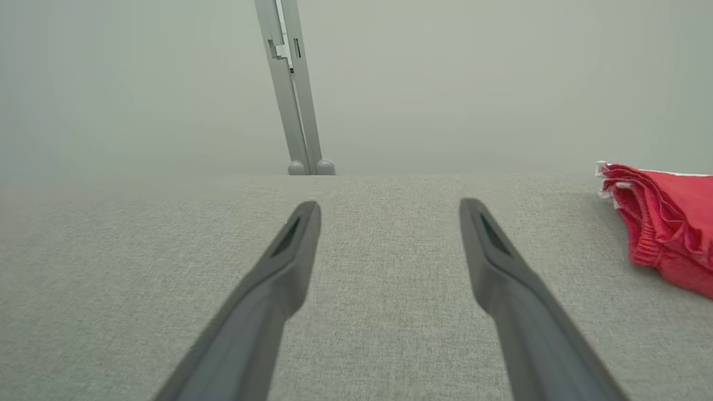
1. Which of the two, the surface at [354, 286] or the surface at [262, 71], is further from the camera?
The surface at [262, 71], by depth.
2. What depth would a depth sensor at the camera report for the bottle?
I don't see a bottle.
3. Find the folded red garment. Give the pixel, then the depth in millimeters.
[709, 241], 212mm
